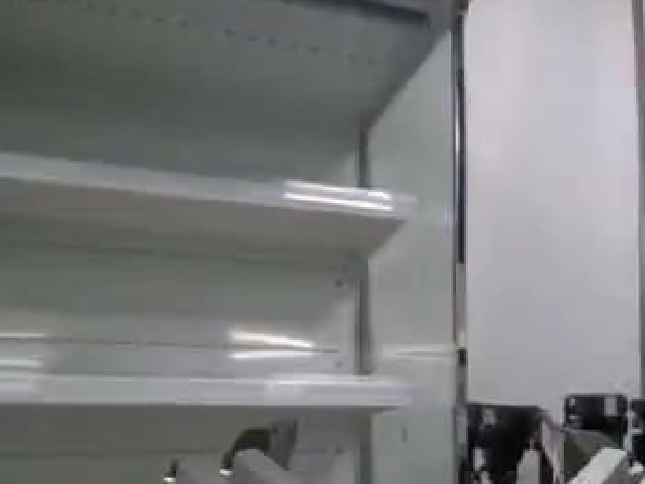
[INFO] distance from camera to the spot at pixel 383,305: 1.313 m
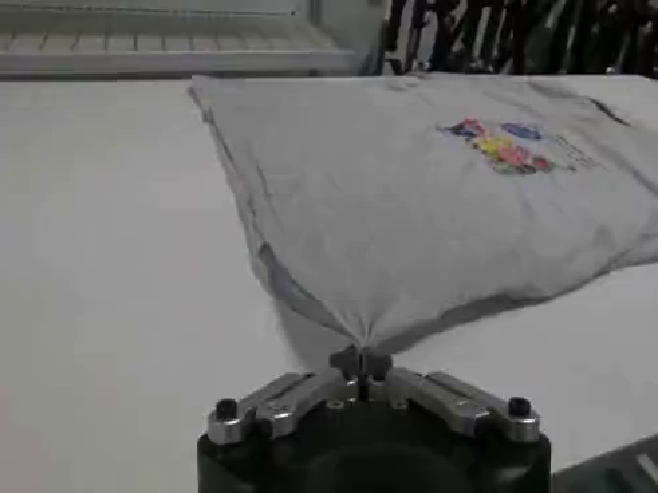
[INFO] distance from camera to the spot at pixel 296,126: 0.513 m
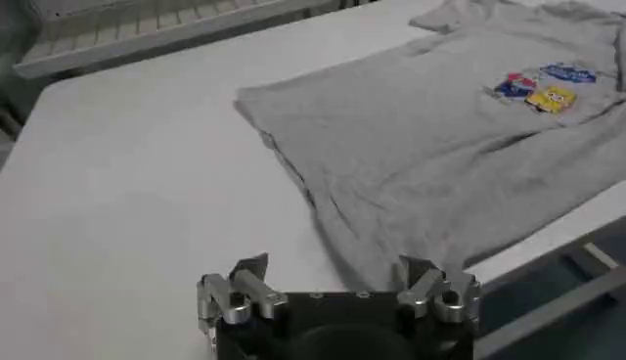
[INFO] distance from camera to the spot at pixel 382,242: 0.264 m
